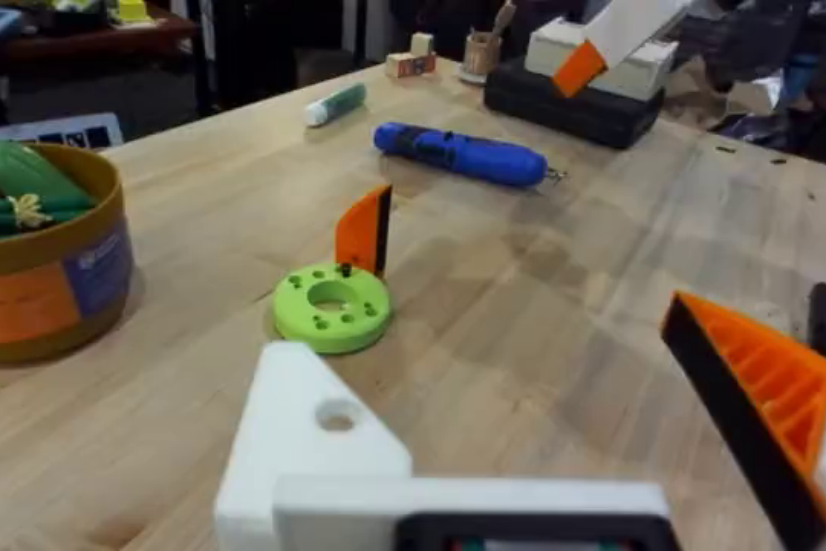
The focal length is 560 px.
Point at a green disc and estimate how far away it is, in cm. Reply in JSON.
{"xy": [331, 306], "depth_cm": 43.5}
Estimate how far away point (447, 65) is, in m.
1.033
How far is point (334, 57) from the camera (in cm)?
219.9
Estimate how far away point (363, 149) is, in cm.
68.9
